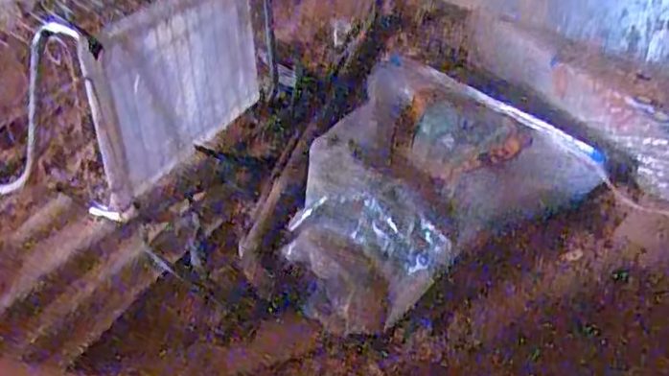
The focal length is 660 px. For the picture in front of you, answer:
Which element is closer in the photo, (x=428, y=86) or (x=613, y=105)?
(x=613, y=105)

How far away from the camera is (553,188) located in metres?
0.77

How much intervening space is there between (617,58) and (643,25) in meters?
0.05

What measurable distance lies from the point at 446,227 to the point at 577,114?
0.28m

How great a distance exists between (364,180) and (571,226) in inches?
9.42

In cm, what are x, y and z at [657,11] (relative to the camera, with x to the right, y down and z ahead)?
(35.8, -19.5, 73.7)

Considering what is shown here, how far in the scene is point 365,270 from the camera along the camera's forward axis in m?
0.71

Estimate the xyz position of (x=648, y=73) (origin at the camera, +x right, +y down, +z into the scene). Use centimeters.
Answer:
(35.2, -12.8, 74.4)

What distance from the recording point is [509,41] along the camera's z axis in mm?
931

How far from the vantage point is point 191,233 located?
2.597 feet

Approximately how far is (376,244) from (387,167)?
4.84 inches

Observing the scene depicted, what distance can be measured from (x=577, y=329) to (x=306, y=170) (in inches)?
14.69

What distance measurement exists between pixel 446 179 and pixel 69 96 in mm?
441

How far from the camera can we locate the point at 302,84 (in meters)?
1.02

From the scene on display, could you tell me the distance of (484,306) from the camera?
0.67m

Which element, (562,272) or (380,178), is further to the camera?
(380,178)

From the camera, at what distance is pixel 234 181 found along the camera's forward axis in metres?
0.84

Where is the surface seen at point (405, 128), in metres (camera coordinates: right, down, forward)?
(0.090, -0.076, 0.837)

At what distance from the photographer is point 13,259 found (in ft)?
2.75

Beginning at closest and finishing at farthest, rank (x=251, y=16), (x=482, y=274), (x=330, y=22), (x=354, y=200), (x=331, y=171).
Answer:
1. (x=482, y=274)
2. (x=354, y=200)
3. (x=331, y=171)
4. (x=251, y=16)
5. (x=330, y=22)

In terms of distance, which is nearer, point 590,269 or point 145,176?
point 590,269

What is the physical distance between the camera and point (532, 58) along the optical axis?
922mm

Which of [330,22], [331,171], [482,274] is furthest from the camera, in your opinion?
[330,22]
